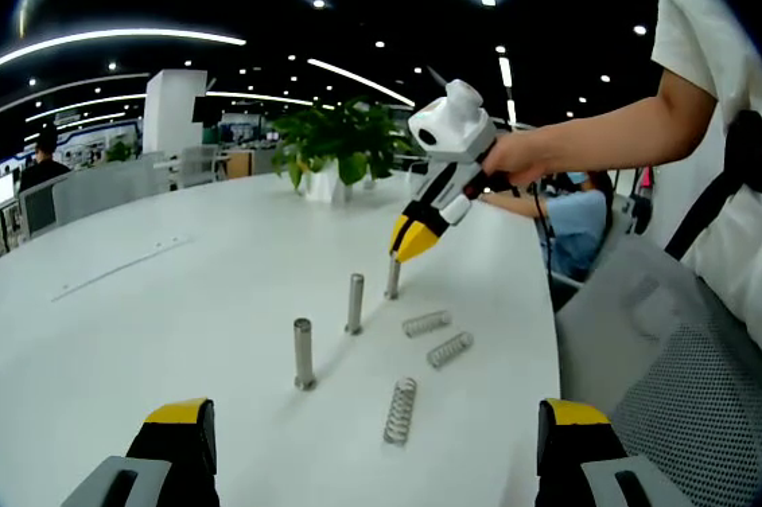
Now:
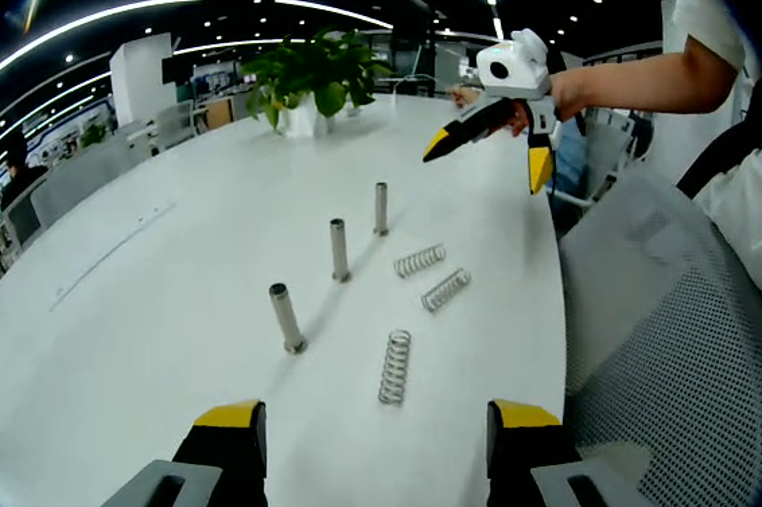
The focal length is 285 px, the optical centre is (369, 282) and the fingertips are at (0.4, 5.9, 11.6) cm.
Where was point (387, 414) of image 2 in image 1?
[391, 453]
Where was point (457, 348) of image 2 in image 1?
[458, 401]
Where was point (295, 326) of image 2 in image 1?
[310, 363]
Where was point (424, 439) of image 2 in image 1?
[425, 479]
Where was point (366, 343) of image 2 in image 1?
[373, 389]
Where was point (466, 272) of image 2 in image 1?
[469, 335]
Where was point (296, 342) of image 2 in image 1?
[307, 379]
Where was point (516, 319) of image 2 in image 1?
[513, 379]
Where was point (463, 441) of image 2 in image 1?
[462, 482]
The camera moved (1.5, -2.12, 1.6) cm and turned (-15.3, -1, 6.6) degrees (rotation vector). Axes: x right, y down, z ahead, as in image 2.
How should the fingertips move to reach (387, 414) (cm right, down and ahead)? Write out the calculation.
Same point in image 1: (391, 453)
Lens distortion: too large to triangulate
Depth ≈ 16.3 cm
Right of the camera ≈ 1.1 cm
Down from the camera ≈ 8.2 cm
From the fingertips = (right, down, depth) − fingertips = (1.1, 8.2, 16.3) − (0.4, 5.9, 11.6) = (0.7, 2.3, 4.7) cm
Between the fingers? no
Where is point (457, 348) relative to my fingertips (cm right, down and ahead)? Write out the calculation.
Same point in image 1: (458, 401)
Lens distortion: too large to triangulate
Depth ≈ 19.9 cm
Right of the camera ≈ 6.5 cm
Down from the camera ≈ 4.9 cm
From the fingertips = (right, down, depth) − fingertips = (6.5, 4.9, 19.9) − (0.4, 5.9, 11.6) = (6.1, -1.0, 8.3) cm
Between the fingers? no
